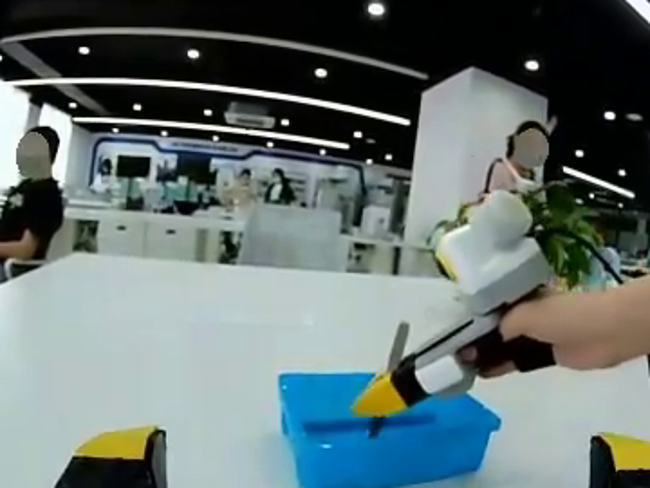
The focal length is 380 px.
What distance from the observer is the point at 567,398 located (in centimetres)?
40.1

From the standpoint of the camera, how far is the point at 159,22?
3.099 meters

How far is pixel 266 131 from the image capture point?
16.263 ft

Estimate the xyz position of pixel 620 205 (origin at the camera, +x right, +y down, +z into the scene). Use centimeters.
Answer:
(376.6, -53.6, 381.6)

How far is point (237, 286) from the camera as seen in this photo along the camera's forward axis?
89.9 cm

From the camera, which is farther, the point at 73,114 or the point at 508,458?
the point at 73,114

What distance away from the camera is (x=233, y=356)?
1.612 ft

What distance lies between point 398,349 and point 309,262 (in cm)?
161.7

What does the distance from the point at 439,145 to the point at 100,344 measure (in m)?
3.468

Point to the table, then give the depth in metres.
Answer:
(143, 340), 0.492 metres

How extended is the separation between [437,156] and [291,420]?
11.523 feet

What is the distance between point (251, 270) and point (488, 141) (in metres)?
2.745

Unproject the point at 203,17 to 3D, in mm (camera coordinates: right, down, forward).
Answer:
(-1243, -2140, 3051)

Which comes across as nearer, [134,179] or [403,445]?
[403,445]

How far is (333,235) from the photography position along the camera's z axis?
1952 mm

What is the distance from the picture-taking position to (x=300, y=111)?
16.012ft

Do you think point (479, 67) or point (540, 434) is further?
point (479, 67)

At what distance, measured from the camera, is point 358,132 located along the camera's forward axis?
4.914 meters
